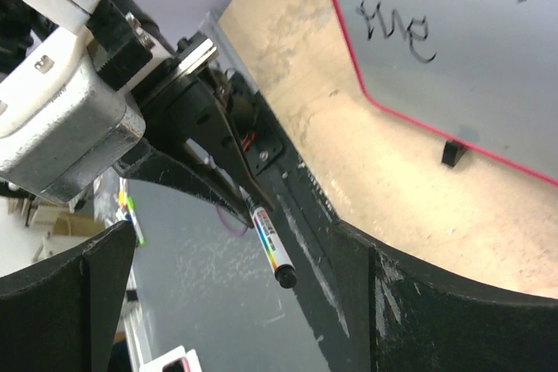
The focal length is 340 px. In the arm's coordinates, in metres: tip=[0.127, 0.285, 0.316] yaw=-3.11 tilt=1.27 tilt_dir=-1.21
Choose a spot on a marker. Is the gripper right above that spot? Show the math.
Marker: pixel (280, 263)
Where the gripper would land: (280, 257)
Gap right in the picture ≈ 0.000 m
Gap up in the picture ≈ -0.003 m
Picture right, in the arm's axes = (cos(yaw), sin(yaw)) = (cos(-3.11), sin(-3.11)) = (-1.000, -0.032)
Picture up, in the arm's axes = (-sin(yaw), cos(yaw)) = (0.032, -1.000)
Move = gap right × picture right + gap up × picture up = 0.000 × (-1.000, -0.032) + (-0.003) × (0.032, -1.000) = (0.000, 0.003) m
Goal = tip + move = (0.127, 0.285) + (0.000, 0.003) = (0.127, 0.288) m
Length of the move = √(0.000² + 0.003²) = 0.003 m
Lined up (within 0.02 m)? 0.003 < 0.02, so yes
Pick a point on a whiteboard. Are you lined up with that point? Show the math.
Whiteboard: pixel (456, 57)
Where the gripper would land: (280, 257)
Gap right in the picture ≈ 0.076 m
Gap up in the picture ≈ 0.152 m
Picture right, in the arm's axes = (cos(yaw), sin(yaw)) = (cos(-3.11), sin(-3.11)) = (-1.000, -0.032)
Picture up, in the arm's axes = (-sin(yaw), cos(yaw)) = (0.032, -1.000)
Move = gap right × picture right + gap up × picture up = 0.076 × (-1.000, -0.032) + 0.152 × (0.032, -1.000) = (-0.071, -0.154) m
Goal = tip + move = (0.127, 0.285) + (-0.071, -0.154) = (0.056, 0.131) m
Length of the move = √((-0.071)² + (-0.154)²) = 0.170 m
Lined up (within 0.02 m)? 0.170 ≥ 0.02, so no
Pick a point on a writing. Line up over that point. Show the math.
Writing: pixel (417, 25)
Where the gripper would land: (280, 257)
Gap right in the picture ≈ 0.062 m
Gap up in the picture ≈ 0.175 m
Picture right, in the arm's axes = (cos(yaw), sin(yaw)) = (cos(-3.11), sin(-3.11)) = (-1.000, -0.032)
Picture up, in the arm's axes = (-sin(yaw), cos(yaw)) = (0.032, -1.000)
Move = gap right × picture right + gap up × picture up = 0.062 × (-1.000, -0.032) + 0.175 × (0.032, -1.000) = (-0.056, -0.177) m
Goal = tip + move = (0.127, 0.285) + (-0.056, -0.177) = (0.071, 0.108) m
Length of the move = √((-0.056)² + (-0.177)²) = 0.186 m
Lined up to begin with (within 0.02 m)? 0.186 ≥ 0.02, so no
